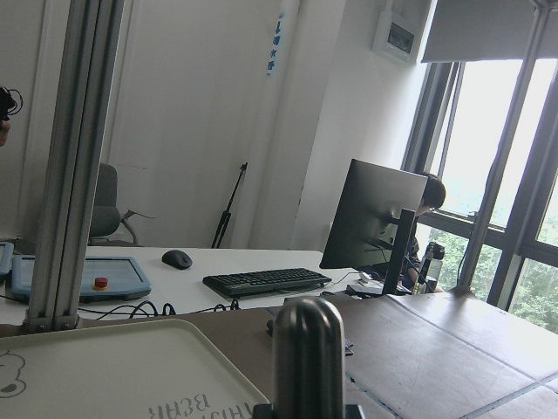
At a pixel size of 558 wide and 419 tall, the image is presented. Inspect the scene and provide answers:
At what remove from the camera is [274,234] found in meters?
2.67

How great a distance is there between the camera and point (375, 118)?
2.75 meters

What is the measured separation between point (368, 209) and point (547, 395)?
0.63 m

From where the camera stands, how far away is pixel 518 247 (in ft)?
8.41

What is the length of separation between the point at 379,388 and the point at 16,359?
519 millimetres

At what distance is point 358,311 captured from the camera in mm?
963

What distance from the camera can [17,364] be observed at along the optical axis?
19.86 inches

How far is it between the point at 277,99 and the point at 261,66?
420mm

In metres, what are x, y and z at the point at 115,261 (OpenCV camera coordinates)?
(-0.465, 0.141, 1.151)

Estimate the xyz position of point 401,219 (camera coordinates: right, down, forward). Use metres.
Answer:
(0.385, 0.024, 1.282)

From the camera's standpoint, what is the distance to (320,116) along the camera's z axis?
244.3 centimetres

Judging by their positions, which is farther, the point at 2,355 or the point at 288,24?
the point at 288,24

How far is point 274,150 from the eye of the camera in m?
2.71

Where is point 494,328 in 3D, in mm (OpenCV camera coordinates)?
(562, 305, 1057)

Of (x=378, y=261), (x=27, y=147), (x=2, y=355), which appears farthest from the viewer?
(x=27, y=147)

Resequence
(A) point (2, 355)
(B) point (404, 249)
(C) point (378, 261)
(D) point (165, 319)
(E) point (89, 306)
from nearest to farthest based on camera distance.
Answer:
(A) point (2, 355)
(D) point (165, 319)
(E) point (89, 306)
(B) point (404, 249)
(C) point (378, 261)

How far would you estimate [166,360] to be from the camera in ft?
1.92

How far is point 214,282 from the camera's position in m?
1.18

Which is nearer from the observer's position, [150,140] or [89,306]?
[89,306]

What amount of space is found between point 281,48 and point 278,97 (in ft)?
0.98

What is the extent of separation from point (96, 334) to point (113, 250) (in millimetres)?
749

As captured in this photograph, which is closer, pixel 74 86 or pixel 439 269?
pixel 74 86

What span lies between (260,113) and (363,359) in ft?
7.23
